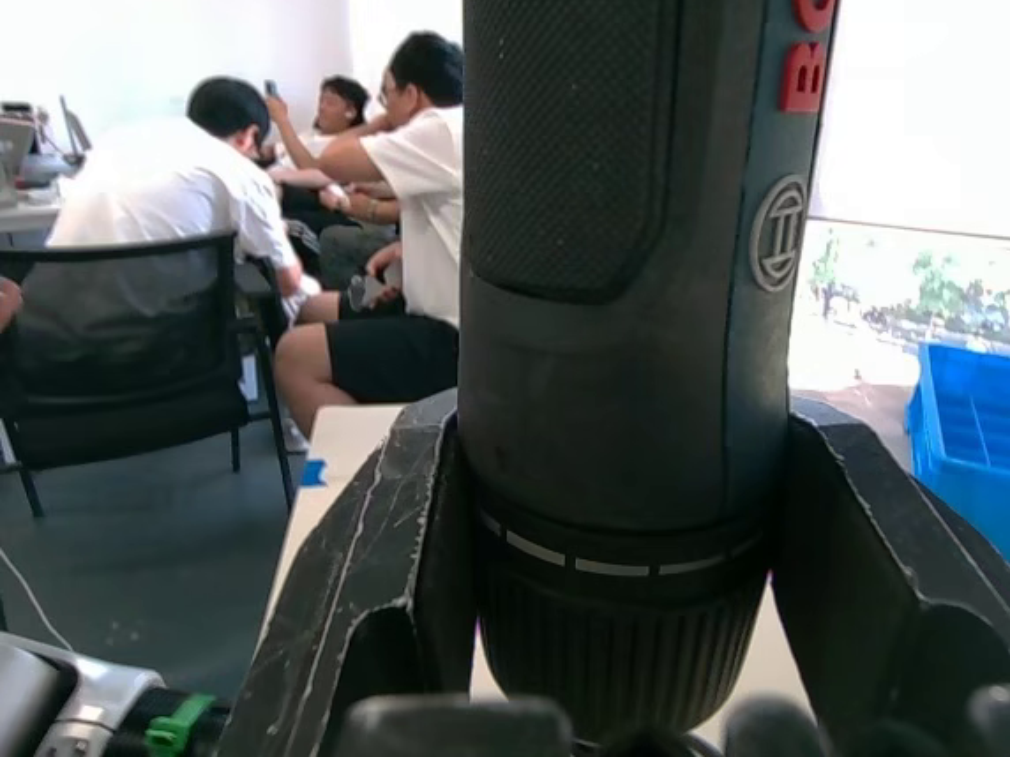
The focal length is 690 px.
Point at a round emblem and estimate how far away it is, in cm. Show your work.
Location: (779, 226)
Endpoints: (769, 292), (784, 178)
Apparent span = √((784 − 769)² + (292 − 178)²) = 115 px
Actual span ≈ 1.1 cm
Depth = focal length × actual span / apparent span = 690 × 1.1 / 115 = 6.6 cm
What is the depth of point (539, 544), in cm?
7.5
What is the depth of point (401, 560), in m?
0.061
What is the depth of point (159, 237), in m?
1.453
